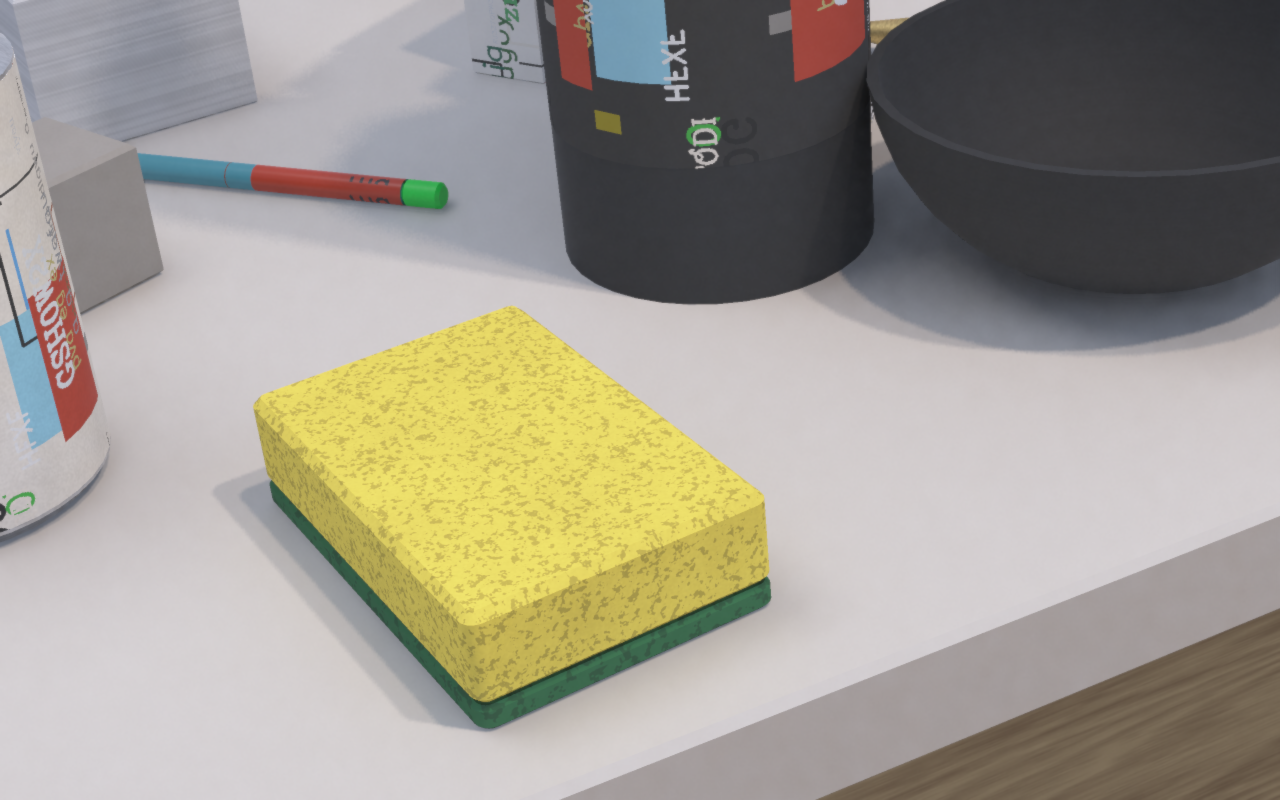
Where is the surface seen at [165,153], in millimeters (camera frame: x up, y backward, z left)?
(80, -690, 154)

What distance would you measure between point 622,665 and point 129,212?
9.43 inches

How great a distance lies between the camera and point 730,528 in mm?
436

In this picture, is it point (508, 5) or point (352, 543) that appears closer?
point (352, 543)

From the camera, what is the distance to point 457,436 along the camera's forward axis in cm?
46.8

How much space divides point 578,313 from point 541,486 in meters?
0.131

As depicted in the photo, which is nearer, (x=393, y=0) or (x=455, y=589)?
(x=455, y=589)

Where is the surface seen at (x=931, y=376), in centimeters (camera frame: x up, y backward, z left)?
(0.6, -52.7, -7.2)

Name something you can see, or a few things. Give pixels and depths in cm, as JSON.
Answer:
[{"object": "bowl", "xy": [1092, 117], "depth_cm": 61.4}, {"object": "sponge", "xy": [513, 511], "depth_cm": 44.0}]

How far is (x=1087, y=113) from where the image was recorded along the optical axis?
61.4cm

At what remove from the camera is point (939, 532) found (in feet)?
1.542

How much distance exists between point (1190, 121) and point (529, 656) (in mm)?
289

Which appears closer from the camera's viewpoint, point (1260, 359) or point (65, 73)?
point (1260, 359)

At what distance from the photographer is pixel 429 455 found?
1.516ft

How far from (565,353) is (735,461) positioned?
48 mm

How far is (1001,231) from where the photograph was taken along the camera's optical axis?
525 millimetres

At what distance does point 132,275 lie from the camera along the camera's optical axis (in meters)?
0.605

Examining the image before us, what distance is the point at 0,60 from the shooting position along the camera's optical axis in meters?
0.469
